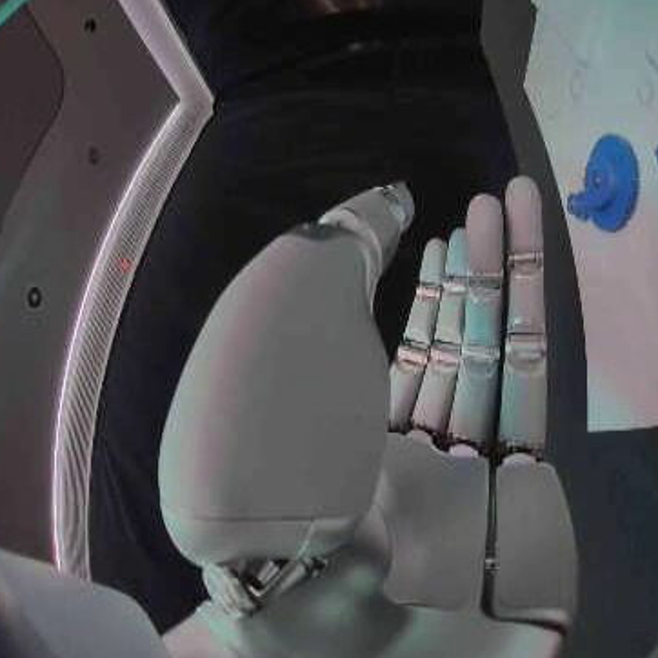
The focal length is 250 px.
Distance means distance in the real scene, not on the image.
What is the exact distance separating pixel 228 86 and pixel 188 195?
66.3 cm

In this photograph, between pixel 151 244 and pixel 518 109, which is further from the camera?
pixel 151 244

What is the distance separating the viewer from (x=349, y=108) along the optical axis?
0.832m

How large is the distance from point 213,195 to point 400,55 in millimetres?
1044

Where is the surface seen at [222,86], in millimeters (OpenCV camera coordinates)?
(-755, -1248, 1219)

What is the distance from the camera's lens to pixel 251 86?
1170mm

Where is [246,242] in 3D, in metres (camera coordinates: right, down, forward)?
(-0.325, -0.260, 0.900)

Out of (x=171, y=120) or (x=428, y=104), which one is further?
(x=171, y=120)

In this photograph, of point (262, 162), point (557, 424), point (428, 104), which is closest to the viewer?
point (557, 424)

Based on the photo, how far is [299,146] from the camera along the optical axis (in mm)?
905

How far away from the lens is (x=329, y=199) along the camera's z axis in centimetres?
79.1

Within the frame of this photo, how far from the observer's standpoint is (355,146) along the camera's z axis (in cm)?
79.1

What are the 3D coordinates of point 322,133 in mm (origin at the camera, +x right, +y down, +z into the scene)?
(-39, -632, 866)

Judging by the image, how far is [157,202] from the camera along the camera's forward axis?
1281 mm

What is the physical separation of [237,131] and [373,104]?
785 millimetres

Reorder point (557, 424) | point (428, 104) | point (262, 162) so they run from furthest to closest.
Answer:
1. point (262, 162)
2. point (428, 104)
3. point (557, 424)

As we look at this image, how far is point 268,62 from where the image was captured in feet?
3.338

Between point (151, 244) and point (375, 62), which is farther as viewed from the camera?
point (151, 244)

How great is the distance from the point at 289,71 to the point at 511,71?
1.242 metres

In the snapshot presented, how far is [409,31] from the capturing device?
0.681 meters

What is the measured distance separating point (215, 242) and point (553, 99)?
115.3cm

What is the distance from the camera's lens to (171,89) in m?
1.100

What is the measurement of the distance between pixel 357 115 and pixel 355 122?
3.5 centimetres
